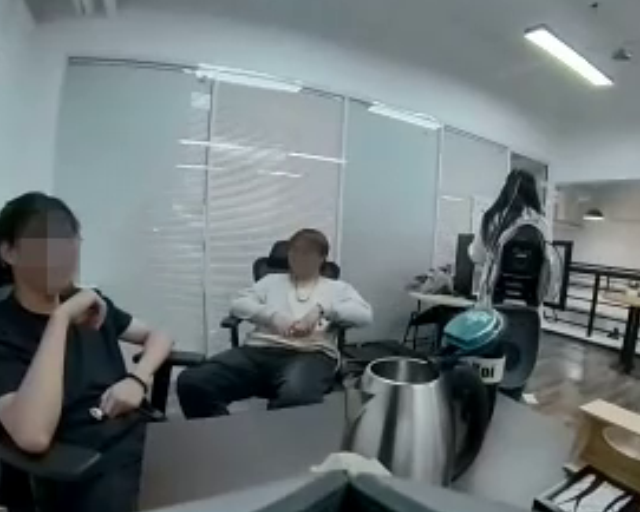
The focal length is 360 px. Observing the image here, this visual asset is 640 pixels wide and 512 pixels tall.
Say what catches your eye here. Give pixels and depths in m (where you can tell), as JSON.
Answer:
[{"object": "tea bag", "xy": [345, 463]}, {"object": "kettle", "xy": [407, 414], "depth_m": 0.373}]

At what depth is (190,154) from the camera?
2.58 metres

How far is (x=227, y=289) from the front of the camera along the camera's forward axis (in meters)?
2.75

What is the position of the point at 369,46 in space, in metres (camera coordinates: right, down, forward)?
(0.424, -1.953, 3.099)

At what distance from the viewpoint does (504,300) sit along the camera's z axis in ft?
5.95

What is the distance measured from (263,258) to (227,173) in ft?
3.03

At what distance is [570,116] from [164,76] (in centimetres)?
472.9

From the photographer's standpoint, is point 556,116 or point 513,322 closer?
point 513,322

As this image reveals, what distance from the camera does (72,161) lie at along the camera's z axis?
2245mm

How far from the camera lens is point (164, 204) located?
8.293 feet

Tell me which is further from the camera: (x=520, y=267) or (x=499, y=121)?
(x=499, y=121)

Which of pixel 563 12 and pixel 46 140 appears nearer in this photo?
pixel 46 140

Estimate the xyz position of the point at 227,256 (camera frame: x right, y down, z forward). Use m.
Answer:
(-0.710, -0.006, 2.743)

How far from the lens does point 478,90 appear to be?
3660 millimetres

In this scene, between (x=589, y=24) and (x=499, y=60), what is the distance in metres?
1.09

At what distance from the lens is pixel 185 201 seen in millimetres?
2590

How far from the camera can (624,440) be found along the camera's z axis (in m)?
0.43

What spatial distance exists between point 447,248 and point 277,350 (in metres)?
2.54
